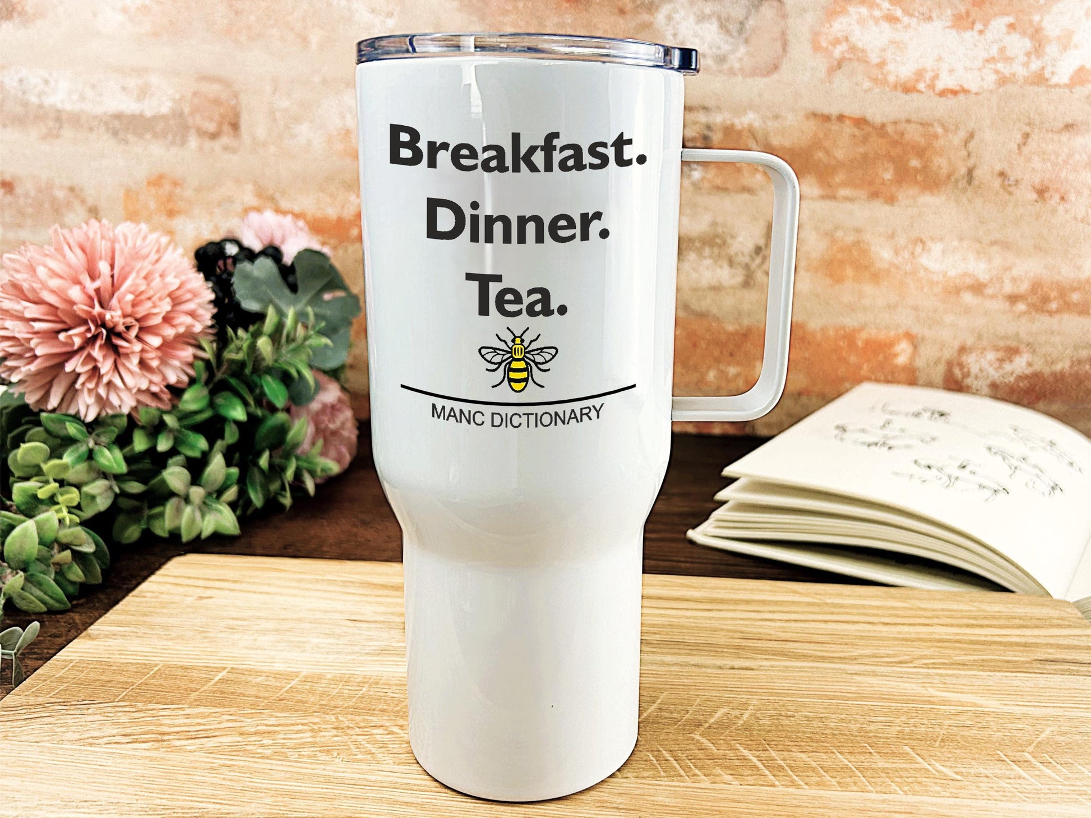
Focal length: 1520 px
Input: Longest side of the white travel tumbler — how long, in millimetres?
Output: 206 mm
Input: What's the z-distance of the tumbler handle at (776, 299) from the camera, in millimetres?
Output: 456 mm
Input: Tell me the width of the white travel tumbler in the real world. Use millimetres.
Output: 111 mm
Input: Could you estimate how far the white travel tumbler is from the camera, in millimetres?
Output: 404 mm
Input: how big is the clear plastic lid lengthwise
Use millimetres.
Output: 88 mm
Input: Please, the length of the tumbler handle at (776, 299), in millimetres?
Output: 79 mm
